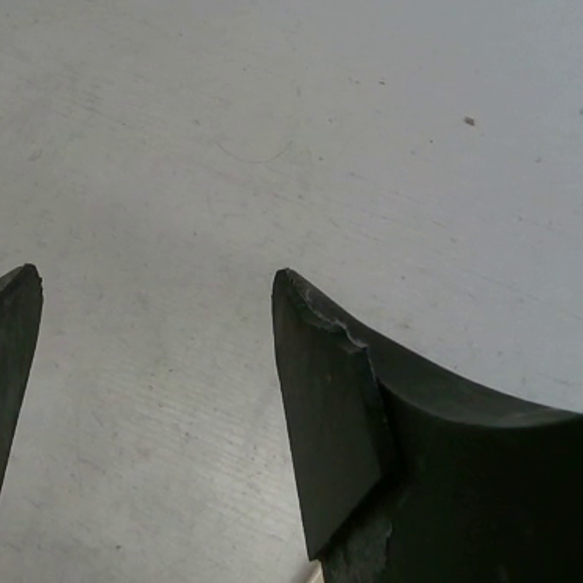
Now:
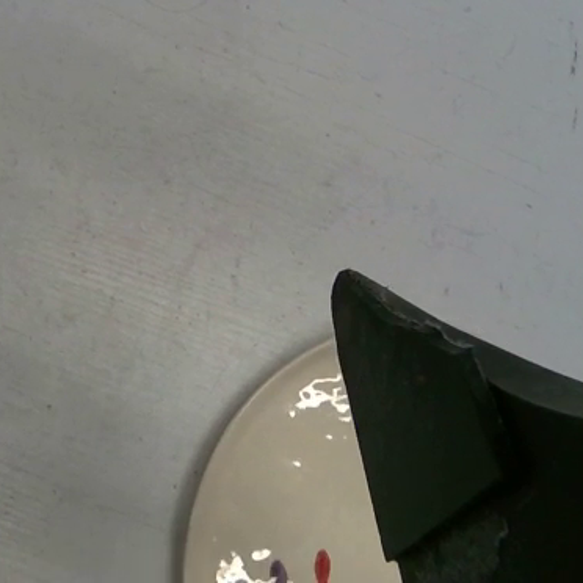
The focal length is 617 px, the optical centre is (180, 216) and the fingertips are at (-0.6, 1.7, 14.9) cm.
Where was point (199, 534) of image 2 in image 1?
out of view
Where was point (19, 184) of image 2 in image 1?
[103, 316]
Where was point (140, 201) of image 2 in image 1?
[217, 337]
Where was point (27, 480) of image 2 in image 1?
out of view
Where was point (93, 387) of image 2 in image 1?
[163, 529]
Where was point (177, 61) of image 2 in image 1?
[254, 207]
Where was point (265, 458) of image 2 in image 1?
out of view
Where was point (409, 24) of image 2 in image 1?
[480, 173]
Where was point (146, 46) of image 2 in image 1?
[226, 193]
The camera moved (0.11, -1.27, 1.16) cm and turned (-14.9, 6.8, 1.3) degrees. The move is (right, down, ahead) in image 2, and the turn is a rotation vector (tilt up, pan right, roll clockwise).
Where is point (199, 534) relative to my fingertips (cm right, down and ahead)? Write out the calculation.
Match in image 1: out of view, so can't triangulate
Estimated depth ≈ 26.1 cm
Right of the camera = (x − centre x) × depth / focal length = (199 − 180) × 26.1 / 617 = 0.8 cm
Down from the camera = (y − centre y) × depth / focal length = (534 − 216) × 26.1 / 617 = 13.5 cm
Offset = (right, down, depth) − fingertips = (0.8, 13.5, 26.1) − (-0.6, 1.7, 14.9) = (1.4, 11.8, 11.2) cm
Between the fingers? no
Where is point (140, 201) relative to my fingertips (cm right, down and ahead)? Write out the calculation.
Match in image 1: (217, 337)
Lens distortion: small
Corrected for the turn = (217, 337) rotated by (14.9, -6.8, -1.3) degrees = (144, 175)
Parallax in y = 175 − 201 = -26 px
Pixels from centre = 175 − 216 = -41 px
Depth = (focal length × move down − pixels from centre × move ahead) / parallax = (617 × (-1.27) − (-41) × 1.16) / (-26) = (-783.59 − (-47.56)) / (-26) = -736.03 / (-26) = 28.3 cm
Right of the camera = (x − centre x) × depth / focal length = (140 − 180) × 28.3 / 617 = -1.8 cm
Down from the camera = (y − centre y) × depth / focal length = (201 − 216) × 28.3 / 617 = -0.7 cm
Offset = (right, down, depth) − fingertips = (-1.8, -0.7, 28.3) − (-0.6, 1.7, 14.9) = (-1.2, -2.4, 13.4) cm
Between the fingers? no
